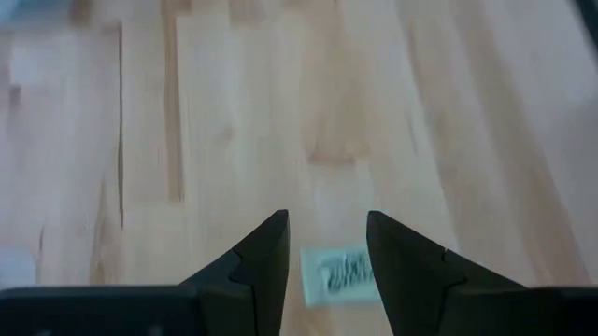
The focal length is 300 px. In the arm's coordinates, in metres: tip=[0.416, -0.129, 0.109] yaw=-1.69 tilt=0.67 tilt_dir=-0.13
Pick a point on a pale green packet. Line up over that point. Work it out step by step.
Pale green packet: at (337, 273)
Spot straight below the gripper: (316, 246)
Error right in the image ≈ 0.013 m
Error up in the image ≈ -0.019 m
Image right, in the arm's axes = (cos(yaw), sin(yaw)) = (cos(-1.69), sin(-1.69)) = (-0.119, -0.993)
Image up, in the arm's axes = (-sin(yaw), cos(yaw)) = (0.993, -0.119)
Move = error right × image right + error up × image up = 0.013 × (-0.119, -0.993) + (-0.019) × (0.993, -0.119) = (-0.020, -0.011) m
Goal = tip + move = (0.416, -0.129) + (-0.020, -0.011) = (0.396, -0.140) m
Distance to move = √((-0.020)² + (-0.011)²) = 0.023 m
Lined up to begin with (within 0.02 m)? 0.023 ≥ 0.02, so no
